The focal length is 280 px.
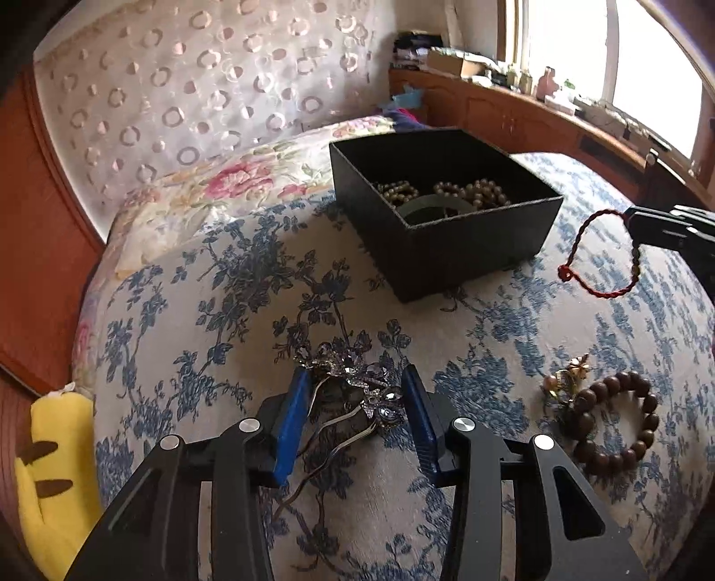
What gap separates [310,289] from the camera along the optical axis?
0.172m

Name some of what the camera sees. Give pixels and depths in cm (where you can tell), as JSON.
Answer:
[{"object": "brown wooden bead bracelet", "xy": [616, 420]}, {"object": "windowsill cabinet", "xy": [558, 120], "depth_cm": 78.4}, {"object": "small gold charm", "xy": [568, 380], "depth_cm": 12.0}, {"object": "red cord bracelet", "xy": [599, 254]}, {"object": "yellow plush toy", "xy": [53, 482]}, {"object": "jewelled metal hair comb", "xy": [352, 384], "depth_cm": 13.0}]

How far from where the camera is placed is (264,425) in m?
0.078

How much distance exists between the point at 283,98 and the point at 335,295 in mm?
1957

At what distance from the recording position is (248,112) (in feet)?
4.627

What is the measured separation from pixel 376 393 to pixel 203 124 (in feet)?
6.486

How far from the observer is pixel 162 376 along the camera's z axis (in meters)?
0.139

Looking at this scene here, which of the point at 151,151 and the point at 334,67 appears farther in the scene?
the point at 334,67

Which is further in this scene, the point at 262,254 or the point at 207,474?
the point at 262,254

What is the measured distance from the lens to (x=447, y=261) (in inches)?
5.49

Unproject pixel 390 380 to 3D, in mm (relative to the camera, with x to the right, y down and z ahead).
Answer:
(17, 38, 133)

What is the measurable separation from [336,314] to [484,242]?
0.308 feet

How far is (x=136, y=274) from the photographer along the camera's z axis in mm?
200

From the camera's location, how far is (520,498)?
2.10 inches

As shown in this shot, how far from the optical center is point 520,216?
0.132m

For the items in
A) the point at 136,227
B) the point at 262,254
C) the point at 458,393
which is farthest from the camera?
the point at 136,227

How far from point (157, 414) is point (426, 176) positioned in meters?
0.281

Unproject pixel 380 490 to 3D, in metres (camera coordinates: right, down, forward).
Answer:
(0.010, 0.083, 0.102)
